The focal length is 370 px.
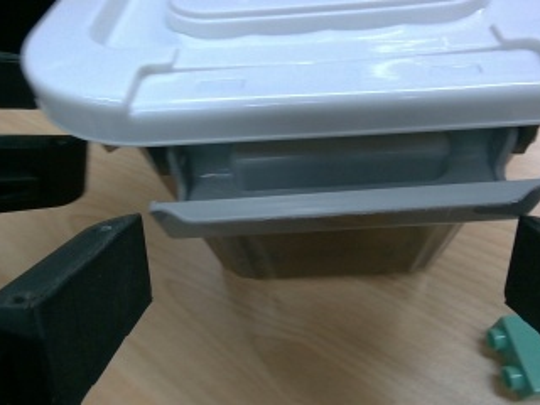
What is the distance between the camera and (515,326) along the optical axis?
0.146 m

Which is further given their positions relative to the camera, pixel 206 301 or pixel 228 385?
pixel 206 301

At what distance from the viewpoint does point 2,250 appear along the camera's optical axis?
0.233 meters

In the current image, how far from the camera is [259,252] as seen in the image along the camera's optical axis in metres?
0.162

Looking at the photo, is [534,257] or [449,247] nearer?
[534,257]

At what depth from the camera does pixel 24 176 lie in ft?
0.371

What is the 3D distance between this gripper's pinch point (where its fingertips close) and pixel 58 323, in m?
0.073

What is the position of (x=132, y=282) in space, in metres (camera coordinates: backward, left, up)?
(-0.079, 0.029, -0.017)

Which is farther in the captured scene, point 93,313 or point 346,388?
point 346,388

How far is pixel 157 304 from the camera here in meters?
0.195

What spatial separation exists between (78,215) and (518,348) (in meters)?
0.250

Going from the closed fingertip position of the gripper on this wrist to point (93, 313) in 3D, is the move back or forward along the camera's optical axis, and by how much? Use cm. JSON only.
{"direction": "back", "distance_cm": 4.5}

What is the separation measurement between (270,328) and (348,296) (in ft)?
0.137

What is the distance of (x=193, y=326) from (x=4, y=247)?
0.137 m

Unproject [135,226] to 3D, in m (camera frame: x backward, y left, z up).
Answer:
(-0.079, 0.028, -0.005)

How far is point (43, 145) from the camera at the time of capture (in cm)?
11.2

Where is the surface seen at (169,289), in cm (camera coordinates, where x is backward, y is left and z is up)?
(-20.0, 5.3, -4.6)

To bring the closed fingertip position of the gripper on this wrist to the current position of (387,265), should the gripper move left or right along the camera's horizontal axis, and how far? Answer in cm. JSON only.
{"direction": "right", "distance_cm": 4.0}

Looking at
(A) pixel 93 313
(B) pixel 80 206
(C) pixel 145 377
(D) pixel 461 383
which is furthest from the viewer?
(B) pixel 80 206

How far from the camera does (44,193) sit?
11.9 cm

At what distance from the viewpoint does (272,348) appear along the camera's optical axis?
0.569 feet

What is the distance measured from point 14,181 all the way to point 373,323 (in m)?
0.153

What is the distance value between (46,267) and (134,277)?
0.063ft

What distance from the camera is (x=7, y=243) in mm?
236

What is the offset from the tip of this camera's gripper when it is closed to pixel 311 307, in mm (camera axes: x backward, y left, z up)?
(-71, -4, -46)

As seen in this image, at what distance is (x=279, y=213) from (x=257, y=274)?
0.110m

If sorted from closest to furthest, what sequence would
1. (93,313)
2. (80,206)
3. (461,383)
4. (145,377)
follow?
(93,313)
(461,383)
(145,377)
(80,206)
